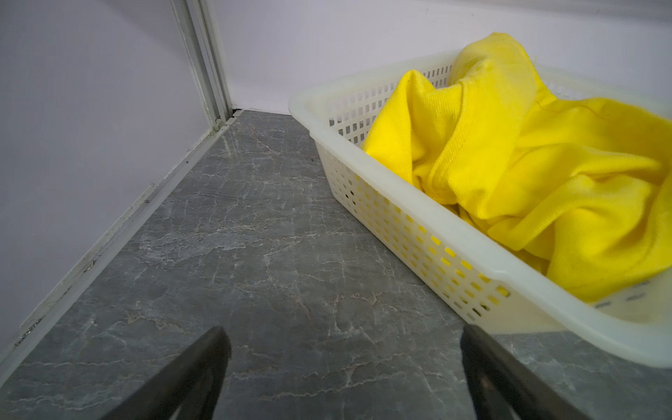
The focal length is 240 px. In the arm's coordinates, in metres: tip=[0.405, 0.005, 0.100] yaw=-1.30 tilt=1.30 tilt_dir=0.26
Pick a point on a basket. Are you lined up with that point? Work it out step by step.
Basket: at (491, 287)
Where the gripper would land if lowered vertically: (331, 393)
Offset right in the picture ~ 0.088 m
Offset up in the picture ~ 0.034 m
Picture right, in the arm's axes = (cos(yaw), sin(yaw)) = (cos(-1.30), sin(-1.30)) = (0.267, -0.964)
Picture up, in the arm's axes = (-sin(yaw), cos(yaw)) = (0.964, 0.267)
Move = offset right * picture right + offset up * picture up = 0.088 * (0.267, -0.964) + 0.034 * (0.964, 0.267) = (0.056, -0.076) m
Target = tip + move = (0.405, 0.005) + (0.056, -0.076) = (0.461, -0.071) m
Length of the move = sqrt(0.056**2 + (-0.076)**2) = 0.094 m
Lined up (within 0.02 m)? 0.094 >= 0.02, so no
